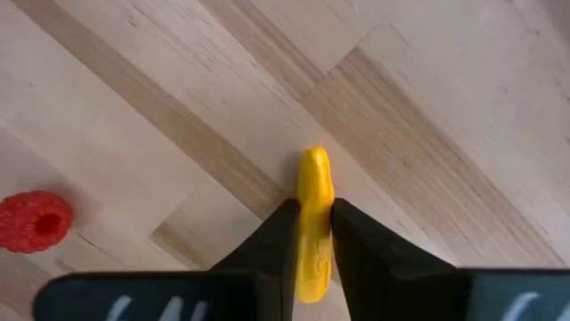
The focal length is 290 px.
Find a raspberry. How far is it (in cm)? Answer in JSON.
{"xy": [36, 213], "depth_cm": 10.5}
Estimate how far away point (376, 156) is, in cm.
10.3
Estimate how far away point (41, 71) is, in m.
0.099
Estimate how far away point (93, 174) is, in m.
0.112
